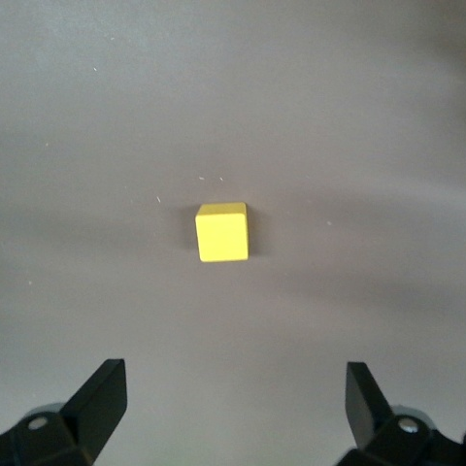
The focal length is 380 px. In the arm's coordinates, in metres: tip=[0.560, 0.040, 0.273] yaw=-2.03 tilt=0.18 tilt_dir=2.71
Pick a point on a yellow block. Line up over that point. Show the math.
Yellow block: at (219, 222)
Where the gripper would land: (250, 217)
Offset right in the image ≈ -0.029 m
Offset up in the image ≈ 0.008 m
Image right, in the arm's axes = (cos(yaw), sin(yaw)) = (cos(-2.03), sin(-2.03)) = (-0.443, -0.896)
Image up, in the arm's axes = (-sin(yaw), cos(yaw)) = (0.896, -0.443)
Move = offset right × image right + offset up × image up = -0.029 × (-0.443, -0.896) + 0.008 × (0.896, -0.443) = (0.020, 0.022) m
New position = tip + move = (0.560, 0.040) + (0.020, 0.022) = (0.580, 0.062) m
Distance to move = √(0.020² + 0.022²) = 0.030 m
Lined up before the move (within 0.02 m)? 0.030 ≥ 0.02, so no
